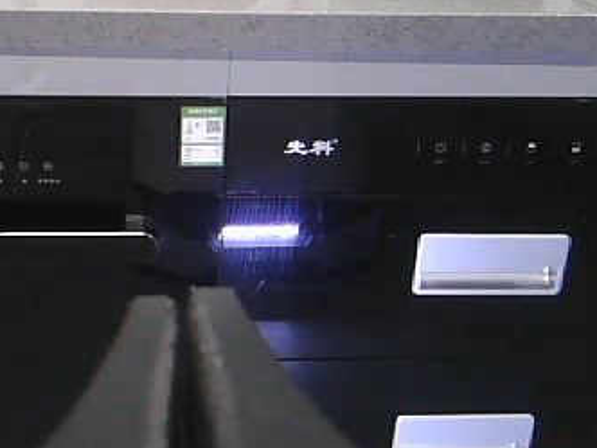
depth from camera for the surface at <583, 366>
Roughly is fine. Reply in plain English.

Maybe 110 centimetres.

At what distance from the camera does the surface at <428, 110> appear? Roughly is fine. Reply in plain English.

Close to 92 centimetres.

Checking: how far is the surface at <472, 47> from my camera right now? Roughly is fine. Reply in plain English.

About 88 centimetres.

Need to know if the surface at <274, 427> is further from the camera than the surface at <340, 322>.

Nope

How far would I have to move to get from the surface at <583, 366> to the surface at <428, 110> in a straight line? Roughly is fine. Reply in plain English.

Roughly 38 centimetres in a straight line.

